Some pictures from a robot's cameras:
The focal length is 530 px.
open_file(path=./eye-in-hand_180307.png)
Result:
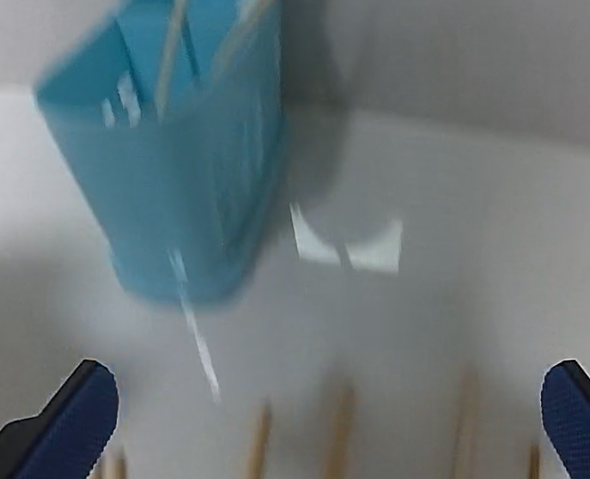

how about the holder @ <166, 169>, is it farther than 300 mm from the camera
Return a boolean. false
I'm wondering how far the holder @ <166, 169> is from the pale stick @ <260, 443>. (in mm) 124 mm
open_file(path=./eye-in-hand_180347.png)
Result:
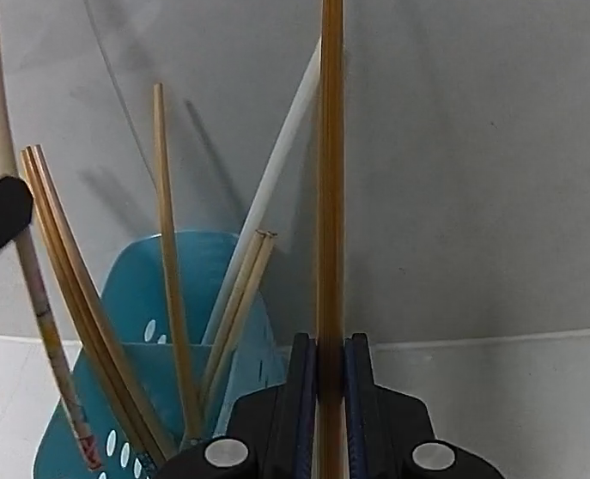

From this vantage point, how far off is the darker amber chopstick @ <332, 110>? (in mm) 123 mm
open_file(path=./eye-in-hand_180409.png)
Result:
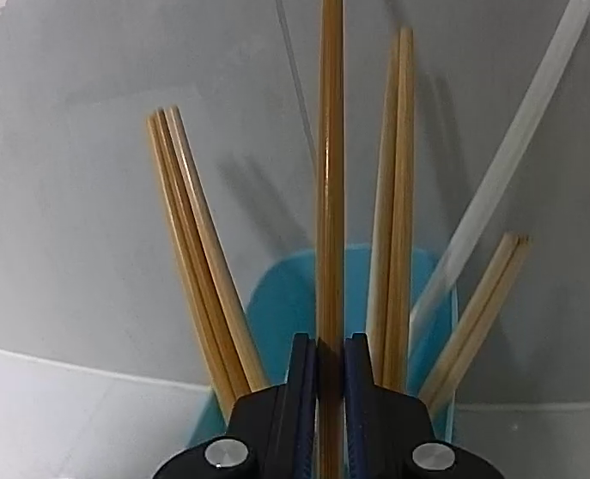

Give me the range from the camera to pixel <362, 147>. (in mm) 194 mm
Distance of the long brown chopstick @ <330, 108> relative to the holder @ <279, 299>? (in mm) 99 mm
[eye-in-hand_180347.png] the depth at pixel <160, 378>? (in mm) 225 mm
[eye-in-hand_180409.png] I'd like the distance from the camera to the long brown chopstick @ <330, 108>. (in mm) 125 mm
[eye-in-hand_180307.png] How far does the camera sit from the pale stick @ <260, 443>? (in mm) 223 mm
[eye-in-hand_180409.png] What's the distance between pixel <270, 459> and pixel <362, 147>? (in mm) 136 mm
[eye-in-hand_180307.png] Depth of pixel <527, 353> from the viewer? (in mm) 242 mm
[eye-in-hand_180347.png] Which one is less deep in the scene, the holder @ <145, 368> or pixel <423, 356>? the holder @ <145, 368>
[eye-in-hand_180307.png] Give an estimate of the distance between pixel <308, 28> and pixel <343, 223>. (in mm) 122 mm
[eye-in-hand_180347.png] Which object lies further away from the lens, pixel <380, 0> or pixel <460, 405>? pixel <460, 405>
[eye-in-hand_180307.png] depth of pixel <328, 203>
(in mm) 309 mm
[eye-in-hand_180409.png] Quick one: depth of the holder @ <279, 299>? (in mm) 206 mm
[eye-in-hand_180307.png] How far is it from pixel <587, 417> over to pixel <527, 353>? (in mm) 171 mm
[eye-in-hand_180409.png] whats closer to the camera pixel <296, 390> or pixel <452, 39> pixel <296, 390>
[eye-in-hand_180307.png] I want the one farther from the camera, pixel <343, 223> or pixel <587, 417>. pixel <343, 223>
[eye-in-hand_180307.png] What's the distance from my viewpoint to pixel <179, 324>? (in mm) 262 mm
